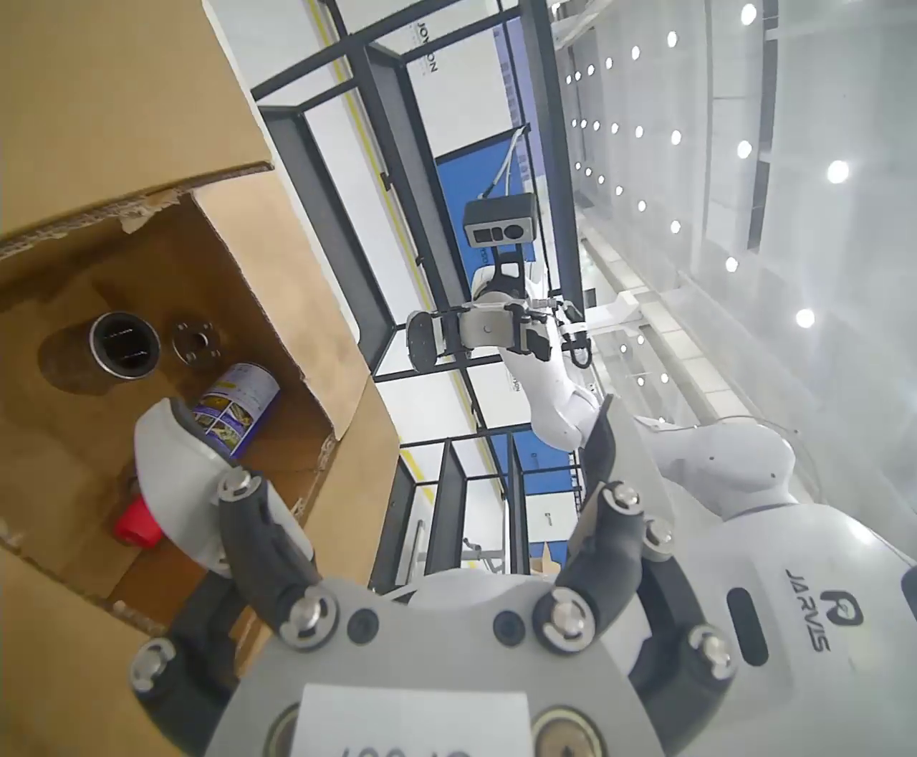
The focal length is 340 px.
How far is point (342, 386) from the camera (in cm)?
34.9
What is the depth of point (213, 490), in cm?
7.5
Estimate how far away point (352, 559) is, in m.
0.316
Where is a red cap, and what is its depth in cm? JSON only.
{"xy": [137, 525], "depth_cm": 24.5}
